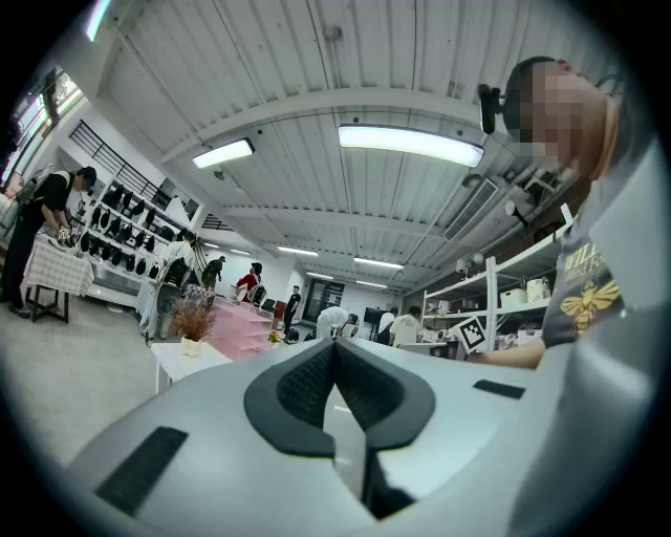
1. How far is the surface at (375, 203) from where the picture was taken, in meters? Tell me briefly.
The distance from the camera to the surface at (375, 203) is 2.36m.
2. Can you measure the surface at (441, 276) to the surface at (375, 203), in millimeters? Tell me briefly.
The direct distance between the surface at (441, 276) and the surface at (375, 203) works out to 2702mm.
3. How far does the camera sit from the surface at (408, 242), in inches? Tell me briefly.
The distance from the camera to the surface at (408, 242) is 125in.
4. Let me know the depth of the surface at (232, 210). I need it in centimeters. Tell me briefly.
The camera sees the surface at (232, 210) at a depth of 333cm.
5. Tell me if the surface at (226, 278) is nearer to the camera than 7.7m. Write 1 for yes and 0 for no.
1
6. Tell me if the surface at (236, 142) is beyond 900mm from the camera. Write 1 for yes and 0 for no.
1
